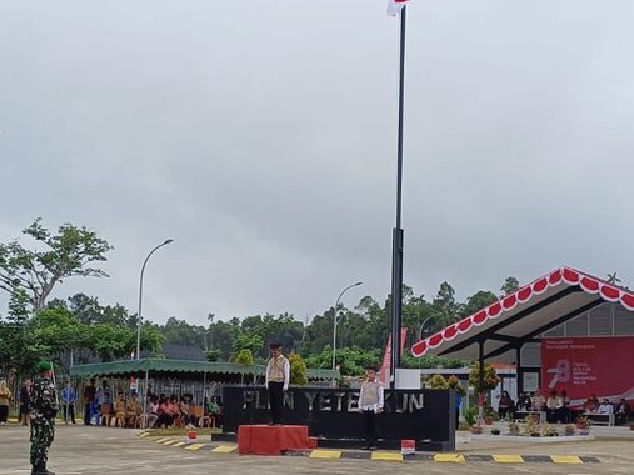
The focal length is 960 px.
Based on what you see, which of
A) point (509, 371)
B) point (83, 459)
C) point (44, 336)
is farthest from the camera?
point (509, 371)

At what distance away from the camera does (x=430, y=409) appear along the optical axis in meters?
19.7

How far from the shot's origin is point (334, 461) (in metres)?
17.1

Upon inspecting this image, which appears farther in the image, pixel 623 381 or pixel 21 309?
pixel 21 309

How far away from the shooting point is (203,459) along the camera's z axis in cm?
1718

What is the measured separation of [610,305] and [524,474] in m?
19.2

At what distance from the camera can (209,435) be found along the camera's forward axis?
24977 mm

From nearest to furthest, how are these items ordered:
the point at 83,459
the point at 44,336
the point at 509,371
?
the point at 83,459
the point at 44,336
the point at 509,371

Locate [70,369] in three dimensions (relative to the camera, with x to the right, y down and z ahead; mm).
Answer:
(-9903, 5309, 38671)

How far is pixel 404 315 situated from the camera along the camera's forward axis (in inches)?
3053

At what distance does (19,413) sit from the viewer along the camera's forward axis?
3673cm

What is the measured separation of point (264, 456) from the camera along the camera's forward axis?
17.7m

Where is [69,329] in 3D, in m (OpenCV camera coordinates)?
(-10.66, 3.96, 41.44)

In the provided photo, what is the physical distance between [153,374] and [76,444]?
11901 mm

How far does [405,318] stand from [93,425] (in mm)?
45406

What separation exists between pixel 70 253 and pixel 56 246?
81cm

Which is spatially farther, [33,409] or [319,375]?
[319,375]

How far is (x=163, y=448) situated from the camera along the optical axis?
20926mm

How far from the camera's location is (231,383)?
3898 cm

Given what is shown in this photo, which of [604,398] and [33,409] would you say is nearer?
[33,409]

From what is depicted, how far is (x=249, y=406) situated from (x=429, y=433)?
4202 millimetres

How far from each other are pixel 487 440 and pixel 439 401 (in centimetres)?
787

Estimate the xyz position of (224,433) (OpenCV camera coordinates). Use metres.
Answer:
(-2.08, 4.41, 21.60)
